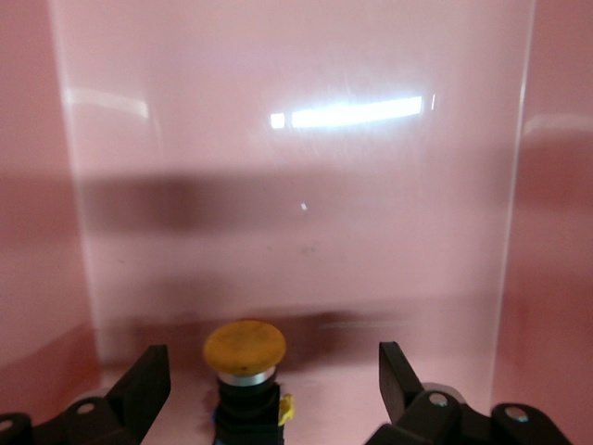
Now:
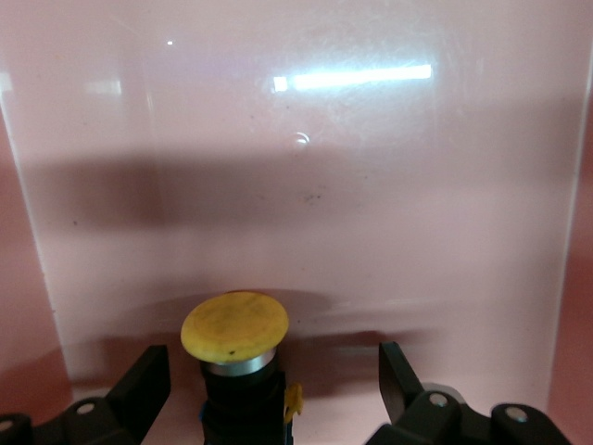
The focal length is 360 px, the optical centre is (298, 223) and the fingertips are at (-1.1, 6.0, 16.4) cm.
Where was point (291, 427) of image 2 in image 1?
[283, 429]
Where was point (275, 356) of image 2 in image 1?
[275, 371]
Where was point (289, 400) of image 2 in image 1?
[283, 407]
